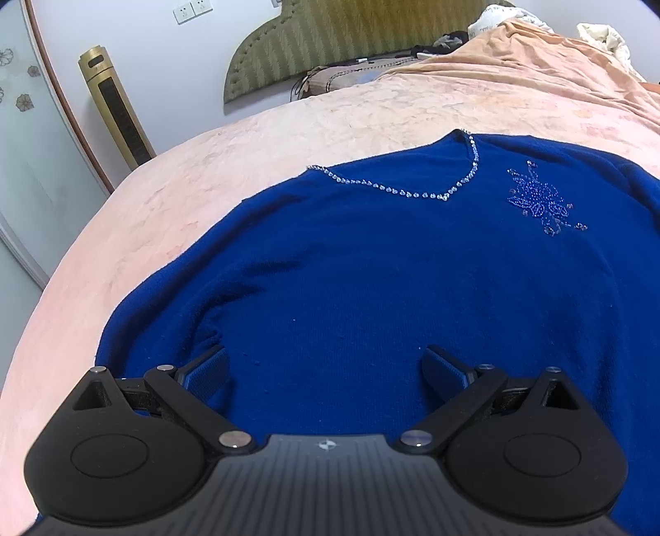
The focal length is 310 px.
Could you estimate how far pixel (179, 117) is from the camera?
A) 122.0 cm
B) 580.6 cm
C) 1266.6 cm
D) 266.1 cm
A
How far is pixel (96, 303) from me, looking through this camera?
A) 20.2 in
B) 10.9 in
B
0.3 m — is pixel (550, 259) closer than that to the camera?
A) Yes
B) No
A
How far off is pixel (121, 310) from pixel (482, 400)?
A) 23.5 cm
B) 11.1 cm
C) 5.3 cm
A
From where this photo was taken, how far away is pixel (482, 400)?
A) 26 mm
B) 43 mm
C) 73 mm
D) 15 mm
C
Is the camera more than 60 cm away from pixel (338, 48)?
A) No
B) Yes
B
